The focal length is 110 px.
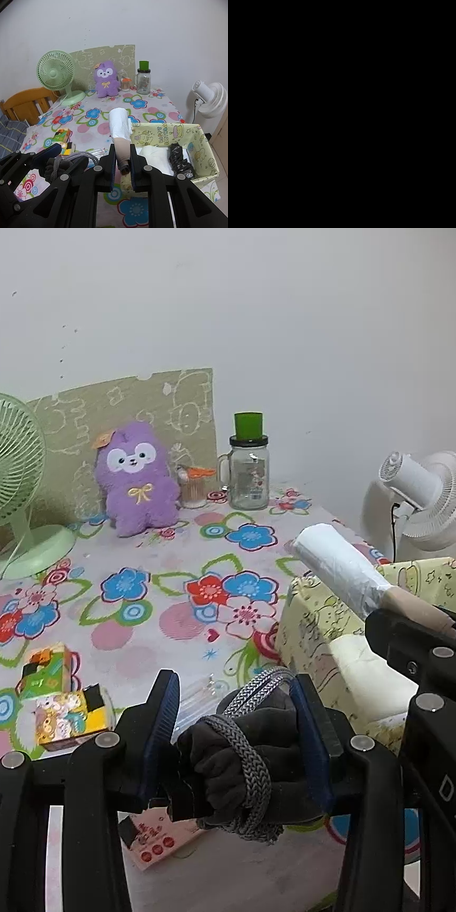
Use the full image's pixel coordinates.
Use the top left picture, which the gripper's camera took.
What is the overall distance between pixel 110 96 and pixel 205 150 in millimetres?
519

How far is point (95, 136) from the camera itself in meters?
0.366

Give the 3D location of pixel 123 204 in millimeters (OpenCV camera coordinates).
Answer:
(18, 201, 179)

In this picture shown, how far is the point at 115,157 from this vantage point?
3.90 inches

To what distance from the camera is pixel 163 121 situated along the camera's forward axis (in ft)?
1.276

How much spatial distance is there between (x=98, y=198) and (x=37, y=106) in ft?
2.992

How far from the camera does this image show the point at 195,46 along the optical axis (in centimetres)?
48.2

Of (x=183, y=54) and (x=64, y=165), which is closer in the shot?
(x=64, y=165)

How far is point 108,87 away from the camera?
1.883 feet

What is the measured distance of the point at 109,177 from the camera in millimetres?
69

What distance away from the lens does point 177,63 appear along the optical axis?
58.4 cm

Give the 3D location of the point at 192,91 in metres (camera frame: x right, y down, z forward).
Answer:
(0.621, -0.190, 0.689)

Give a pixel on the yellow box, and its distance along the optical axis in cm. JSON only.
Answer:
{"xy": [205, 145], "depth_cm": 17.2}

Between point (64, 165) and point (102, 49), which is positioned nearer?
point (64, 165)

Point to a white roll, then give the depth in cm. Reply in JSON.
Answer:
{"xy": [120, 122], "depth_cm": 13.5}

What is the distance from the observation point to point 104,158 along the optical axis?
91mm

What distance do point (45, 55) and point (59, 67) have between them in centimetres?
10.3

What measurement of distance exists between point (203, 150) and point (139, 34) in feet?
2.139

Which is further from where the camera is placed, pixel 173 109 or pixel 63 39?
pixel 63 39
